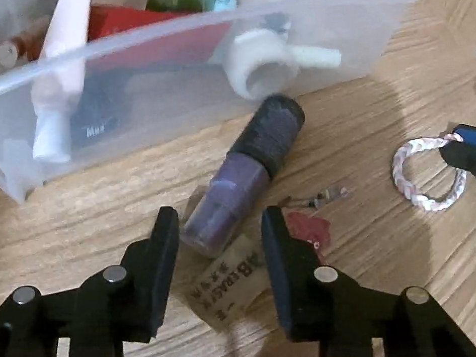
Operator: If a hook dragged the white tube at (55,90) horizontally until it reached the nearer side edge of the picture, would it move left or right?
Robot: left
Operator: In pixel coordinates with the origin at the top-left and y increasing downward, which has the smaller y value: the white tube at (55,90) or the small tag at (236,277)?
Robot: the white tube
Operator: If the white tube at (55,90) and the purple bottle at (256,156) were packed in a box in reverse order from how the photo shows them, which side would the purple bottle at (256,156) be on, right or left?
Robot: left
